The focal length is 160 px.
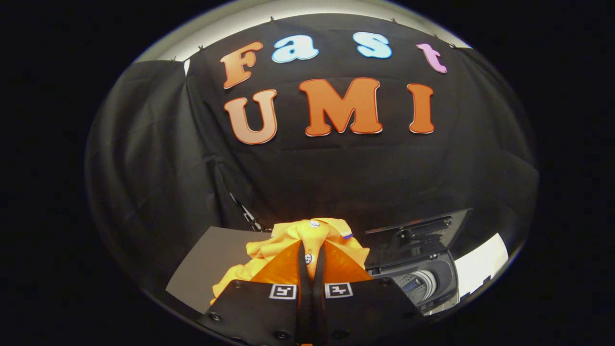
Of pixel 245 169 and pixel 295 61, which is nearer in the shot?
pixel 295 61

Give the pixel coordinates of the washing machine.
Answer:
[423,284]

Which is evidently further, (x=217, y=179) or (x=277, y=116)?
(x=217, y=179)

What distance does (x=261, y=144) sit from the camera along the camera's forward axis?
30.41 inches

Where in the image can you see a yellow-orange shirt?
[307,235]

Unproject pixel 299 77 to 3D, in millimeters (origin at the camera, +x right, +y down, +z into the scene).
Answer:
(-59, -527, 572)

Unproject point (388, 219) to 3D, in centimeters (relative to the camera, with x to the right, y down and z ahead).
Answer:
(52.0, 33.9, 92.3)

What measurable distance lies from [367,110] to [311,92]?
0.275 metres

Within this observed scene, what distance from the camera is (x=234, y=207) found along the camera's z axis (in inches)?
37.14

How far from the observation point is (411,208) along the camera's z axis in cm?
86.2

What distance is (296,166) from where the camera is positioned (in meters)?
0.816

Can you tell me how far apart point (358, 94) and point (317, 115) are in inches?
8.94

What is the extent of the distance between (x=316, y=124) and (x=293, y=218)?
73.1 centimetres

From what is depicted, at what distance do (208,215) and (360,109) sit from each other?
106.8 centimetres

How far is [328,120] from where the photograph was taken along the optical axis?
674 mm

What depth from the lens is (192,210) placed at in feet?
2.181

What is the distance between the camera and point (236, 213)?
0.962 metres

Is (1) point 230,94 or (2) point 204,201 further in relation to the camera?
(2) point 204,201

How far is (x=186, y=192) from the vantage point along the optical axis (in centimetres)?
63.3
